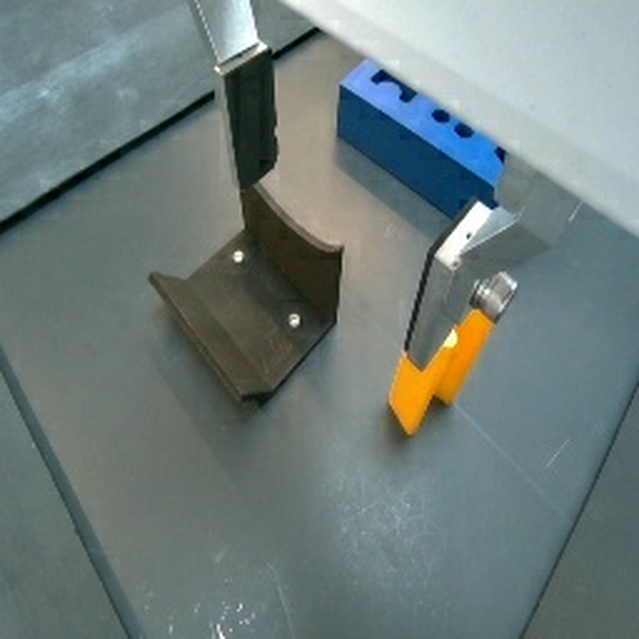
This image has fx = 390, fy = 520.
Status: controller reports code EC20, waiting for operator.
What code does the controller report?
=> The controller reports code EC20.
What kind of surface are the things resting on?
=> They are on a flat, dark grey surface with some scratches.
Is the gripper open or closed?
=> The gripper is open, with its two fingers spread apart.
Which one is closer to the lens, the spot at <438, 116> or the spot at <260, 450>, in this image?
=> the spot at <260, 450>
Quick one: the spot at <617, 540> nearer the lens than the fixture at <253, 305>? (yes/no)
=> yes
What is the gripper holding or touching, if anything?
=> Possibly touching the black bracket
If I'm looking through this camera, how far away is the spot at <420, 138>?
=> 15.1 inches
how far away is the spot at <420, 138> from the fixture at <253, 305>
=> 8.1 inches
